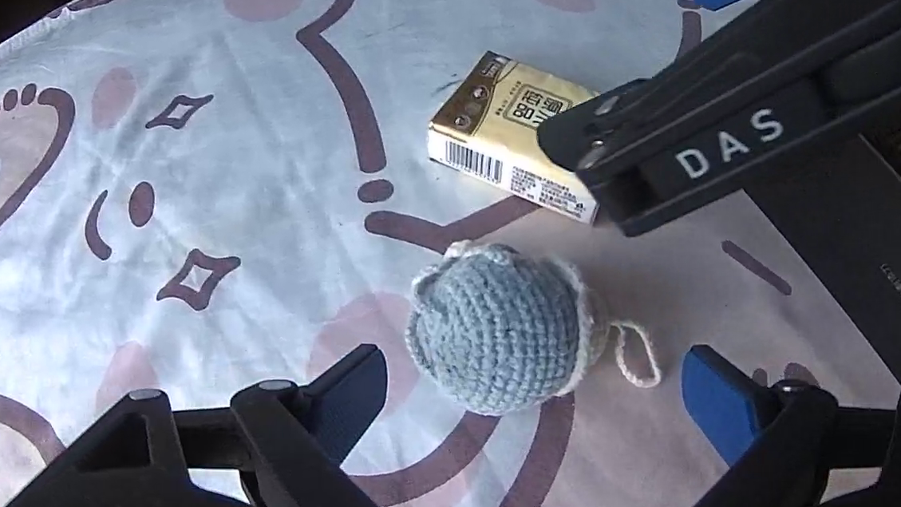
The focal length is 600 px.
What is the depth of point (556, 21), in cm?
32.2
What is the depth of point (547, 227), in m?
0.241
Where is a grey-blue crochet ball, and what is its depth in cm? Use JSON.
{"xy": [495, 331], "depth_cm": 16.2}
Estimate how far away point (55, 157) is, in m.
0.232
